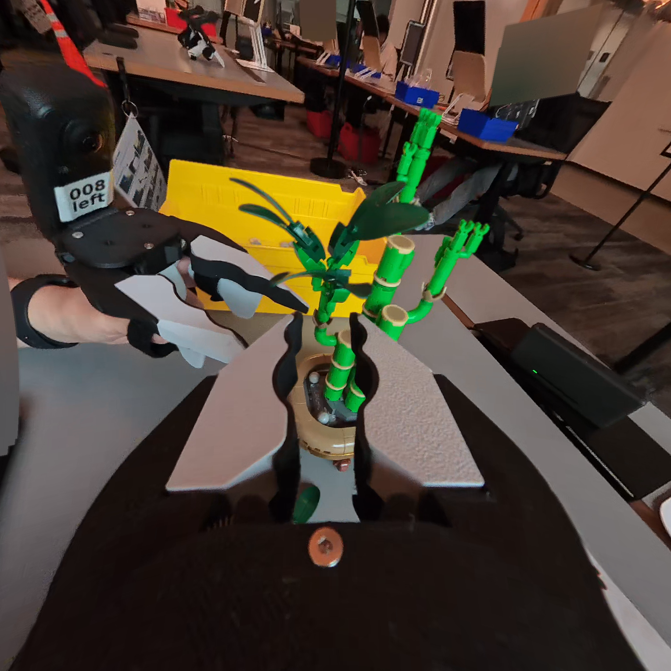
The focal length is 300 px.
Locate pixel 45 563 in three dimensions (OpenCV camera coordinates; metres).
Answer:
(-0.182, 0.143, 0.181)

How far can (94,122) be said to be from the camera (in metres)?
0.161

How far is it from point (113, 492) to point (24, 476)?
24.4cm

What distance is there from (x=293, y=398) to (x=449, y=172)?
278.5 cm

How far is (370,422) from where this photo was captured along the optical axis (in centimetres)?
7.8

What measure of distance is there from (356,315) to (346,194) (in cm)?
41.1

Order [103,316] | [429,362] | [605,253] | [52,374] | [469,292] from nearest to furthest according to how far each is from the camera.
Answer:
[103,316], [52,374], [429,362], [469,292], [605,253]

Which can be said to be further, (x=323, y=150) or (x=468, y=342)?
(x=323, y=150)

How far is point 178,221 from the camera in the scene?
23.5cm

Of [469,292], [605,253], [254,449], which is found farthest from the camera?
[605,253]

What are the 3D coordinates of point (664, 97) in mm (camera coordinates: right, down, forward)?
(5292, -3821, 4891)

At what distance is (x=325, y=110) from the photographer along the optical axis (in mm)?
3824

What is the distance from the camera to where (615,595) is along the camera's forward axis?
22.7 centimetres

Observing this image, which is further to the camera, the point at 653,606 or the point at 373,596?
the point at 653,606

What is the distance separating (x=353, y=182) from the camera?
2976 mm

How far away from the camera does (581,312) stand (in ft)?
6.594

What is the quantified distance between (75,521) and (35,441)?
7.8cm

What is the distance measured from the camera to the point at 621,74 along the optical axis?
16.771 ft

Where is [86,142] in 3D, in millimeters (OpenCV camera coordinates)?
(-138, -108, 165)

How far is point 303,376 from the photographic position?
25.6cm

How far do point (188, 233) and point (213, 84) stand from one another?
1.270 m

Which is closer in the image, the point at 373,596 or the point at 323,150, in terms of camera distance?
the point at 373,596

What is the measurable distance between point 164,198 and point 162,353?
154.0 cm
